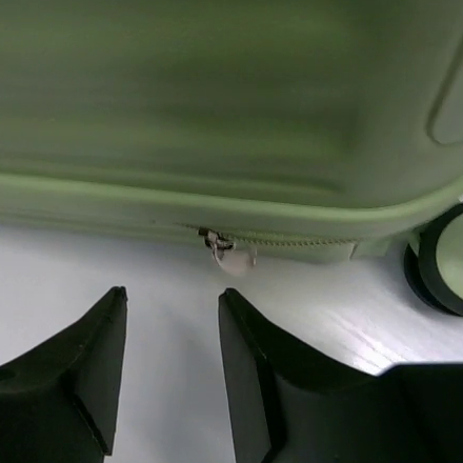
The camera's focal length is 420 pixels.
[INFO] jaw tip to the luggage at (153,85) distance (mm): 84
